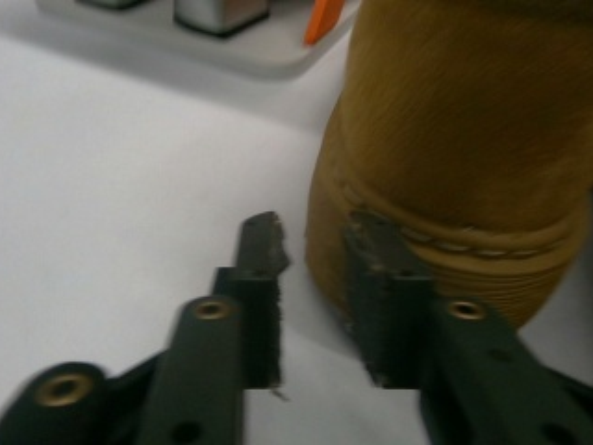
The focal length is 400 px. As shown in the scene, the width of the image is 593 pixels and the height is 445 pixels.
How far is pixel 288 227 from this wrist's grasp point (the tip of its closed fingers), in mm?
62

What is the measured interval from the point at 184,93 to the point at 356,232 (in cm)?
18.6

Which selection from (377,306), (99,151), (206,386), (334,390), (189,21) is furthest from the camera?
(189,21)

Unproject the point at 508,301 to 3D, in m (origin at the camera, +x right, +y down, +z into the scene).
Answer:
(0.051, 0.019, 0.098)

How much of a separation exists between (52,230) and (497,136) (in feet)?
0.558

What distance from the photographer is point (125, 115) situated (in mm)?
223

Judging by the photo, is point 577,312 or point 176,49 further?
point 176,49

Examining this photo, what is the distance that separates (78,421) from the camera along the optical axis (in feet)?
0.163

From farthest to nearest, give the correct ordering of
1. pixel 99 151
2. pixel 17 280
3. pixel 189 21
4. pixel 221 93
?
1. pixel 189 21
2. pixel 221 93
3. pixel 99 151
4. pixel 17 280

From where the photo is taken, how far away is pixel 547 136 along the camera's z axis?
0.092m

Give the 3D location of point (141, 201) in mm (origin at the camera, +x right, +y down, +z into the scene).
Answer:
(-71, -10, 181)

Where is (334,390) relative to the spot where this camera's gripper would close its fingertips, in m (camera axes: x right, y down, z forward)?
(0.009, 0.048, 0.019)

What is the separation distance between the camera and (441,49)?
0.297 feet

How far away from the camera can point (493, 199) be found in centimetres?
10.2

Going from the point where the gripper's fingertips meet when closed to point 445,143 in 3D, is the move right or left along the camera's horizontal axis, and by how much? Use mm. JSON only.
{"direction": "right", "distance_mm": 33}

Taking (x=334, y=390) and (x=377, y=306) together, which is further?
(x=334, y=390)

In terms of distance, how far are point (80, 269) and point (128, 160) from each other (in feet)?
0.216

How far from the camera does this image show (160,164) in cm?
19.7

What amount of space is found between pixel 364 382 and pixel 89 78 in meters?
0.238

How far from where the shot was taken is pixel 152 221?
6.85 inches

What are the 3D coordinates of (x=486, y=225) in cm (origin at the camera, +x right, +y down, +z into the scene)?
(4.2, 0.1, 9.1)

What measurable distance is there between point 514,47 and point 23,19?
35.8 cm

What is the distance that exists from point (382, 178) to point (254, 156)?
0.118m

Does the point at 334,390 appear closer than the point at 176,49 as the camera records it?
Yes

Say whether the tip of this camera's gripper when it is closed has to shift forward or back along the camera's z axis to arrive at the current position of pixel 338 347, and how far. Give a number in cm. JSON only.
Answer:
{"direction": "forward", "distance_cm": 2.8}

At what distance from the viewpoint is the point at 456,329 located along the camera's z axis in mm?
65

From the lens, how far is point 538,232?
92 mm
